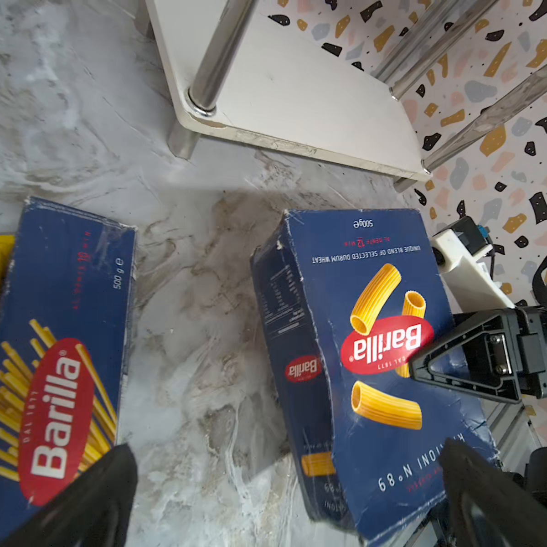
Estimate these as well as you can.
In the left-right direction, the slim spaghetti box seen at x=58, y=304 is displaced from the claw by 14.8 cm left.
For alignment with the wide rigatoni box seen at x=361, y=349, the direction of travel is right.
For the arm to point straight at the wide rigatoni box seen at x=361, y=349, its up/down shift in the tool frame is 4.8 cm down.
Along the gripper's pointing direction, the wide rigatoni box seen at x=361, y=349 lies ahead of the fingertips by 11.2 cm.
